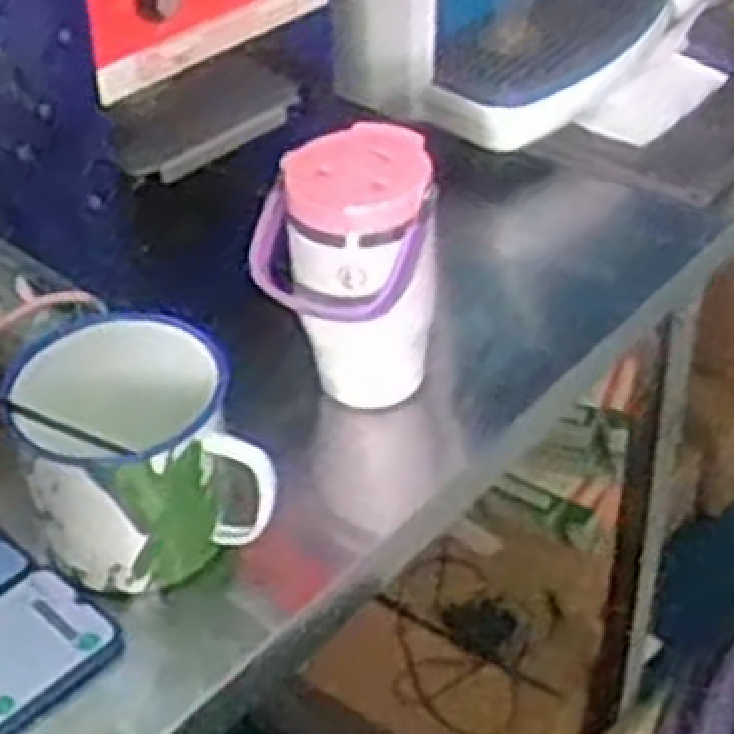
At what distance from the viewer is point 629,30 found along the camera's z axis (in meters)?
1.236

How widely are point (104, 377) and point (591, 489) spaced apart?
905 mm

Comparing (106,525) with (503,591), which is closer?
(106,525)

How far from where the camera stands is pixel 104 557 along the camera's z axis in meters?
0.841

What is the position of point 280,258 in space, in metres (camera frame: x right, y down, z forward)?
(-0.055, -0.069, 0.920)

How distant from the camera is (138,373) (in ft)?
2.837

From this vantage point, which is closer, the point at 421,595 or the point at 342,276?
the point at 342,276

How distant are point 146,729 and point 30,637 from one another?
0.275 feet

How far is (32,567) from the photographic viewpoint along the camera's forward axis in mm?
867

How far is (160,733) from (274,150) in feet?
1.317

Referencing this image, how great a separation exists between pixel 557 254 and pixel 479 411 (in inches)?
6.76

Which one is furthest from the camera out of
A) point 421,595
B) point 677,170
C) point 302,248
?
point 421,595

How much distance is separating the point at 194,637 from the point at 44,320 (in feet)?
0.880

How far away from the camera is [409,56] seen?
3.633 ft

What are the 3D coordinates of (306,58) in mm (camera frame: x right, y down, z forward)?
(-43, -219, 1023)

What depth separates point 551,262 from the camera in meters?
1.125

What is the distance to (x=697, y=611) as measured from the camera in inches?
72.51

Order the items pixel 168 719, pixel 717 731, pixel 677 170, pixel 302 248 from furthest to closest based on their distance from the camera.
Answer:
pixel 677 170, pixel 302 248, pixel 168 719, pixel 717 731

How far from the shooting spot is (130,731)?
80.3 centimetres

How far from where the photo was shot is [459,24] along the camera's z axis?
1.145 meters

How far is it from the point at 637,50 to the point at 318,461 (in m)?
0.488

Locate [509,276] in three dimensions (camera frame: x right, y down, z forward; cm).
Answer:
(10.8, -6.9, 110.5)

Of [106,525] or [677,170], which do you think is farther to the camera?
[677,170]
